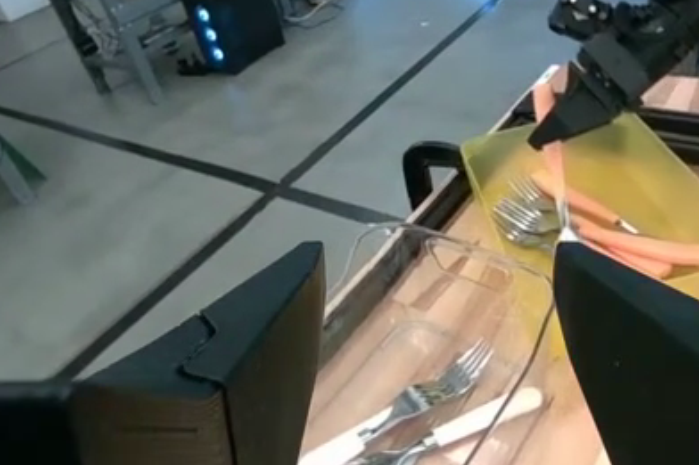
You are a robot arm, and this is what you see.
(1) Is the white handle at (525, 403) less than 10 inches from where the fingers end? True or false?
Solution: False
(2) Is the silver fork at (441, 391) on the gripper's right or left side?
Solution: Right
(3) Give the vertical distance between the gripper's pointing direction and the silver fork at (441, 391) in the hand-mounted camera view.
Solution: 10.4 inches down
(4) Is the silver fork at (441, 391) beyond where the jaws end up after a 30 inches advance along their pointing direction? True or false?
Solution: False
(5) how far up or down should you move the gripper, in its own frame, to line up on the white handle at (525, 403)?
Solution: 10.1 inches down
